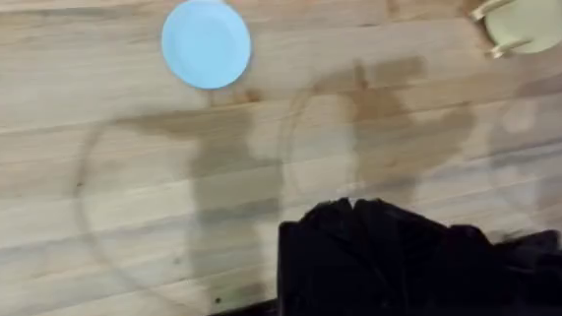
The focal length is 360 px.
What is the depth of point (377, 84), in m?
0.542
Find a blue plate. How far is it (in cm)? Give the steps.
Location: (207, 42)
Edges: (161, 44), (250, 44)
Apparent size = 250 - 161 = 89 px
Physical size ≈ 11.5 cm
Distance = focal length · physical size / apparent size = 360 · 11.5 / 89 = 46.5 cm
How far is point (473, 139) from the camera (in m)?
0.593
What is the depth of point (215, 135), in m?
0.492
